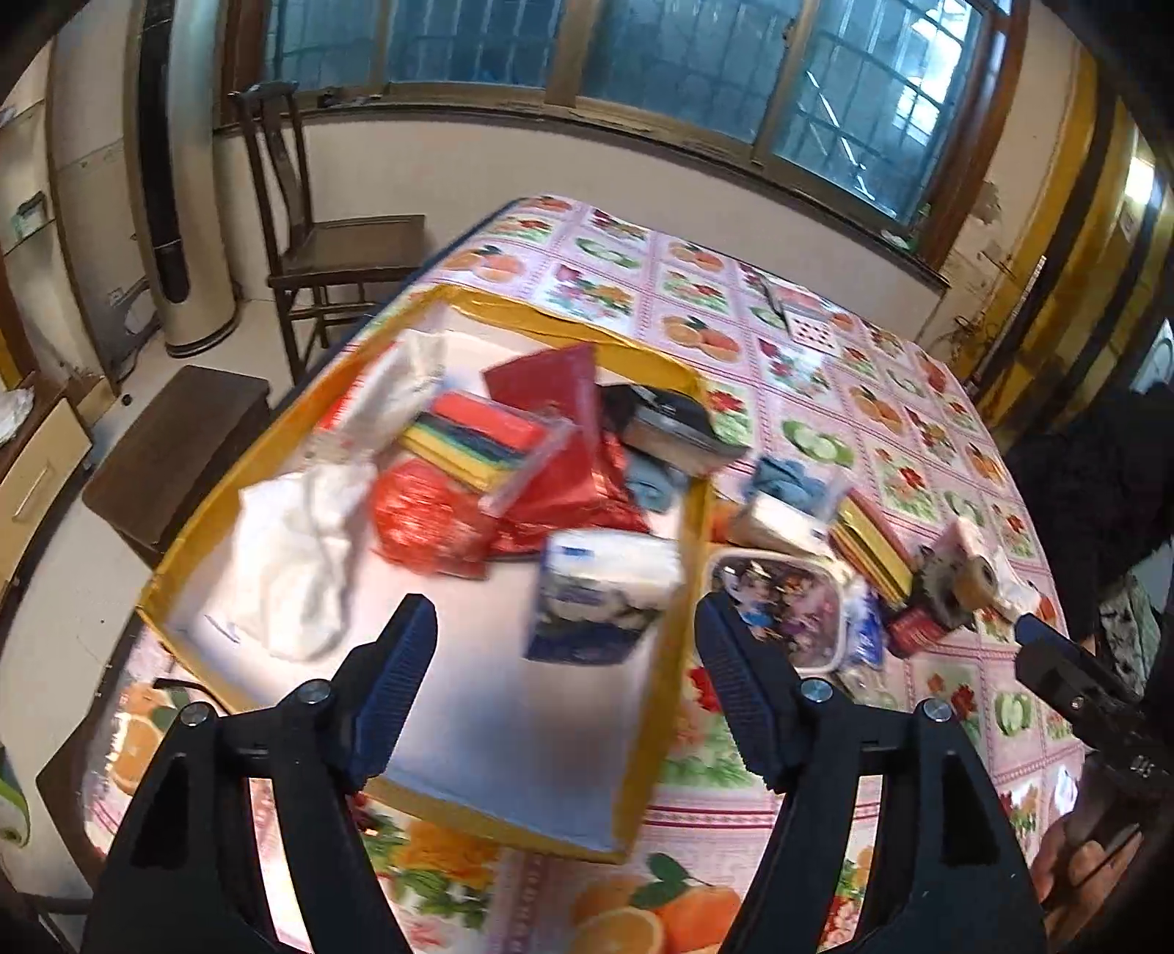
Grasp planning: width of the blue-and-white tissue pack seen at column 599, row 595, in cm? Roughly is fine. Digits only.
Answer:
5
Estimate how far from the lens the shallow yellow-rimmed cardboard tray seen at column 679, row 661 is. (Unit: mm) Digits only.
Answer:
186
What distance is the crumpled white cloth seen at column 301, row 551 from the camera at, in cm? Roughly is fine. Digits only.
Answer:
17
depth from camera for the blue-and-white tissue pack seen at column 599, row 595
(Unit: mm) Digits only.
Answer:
163
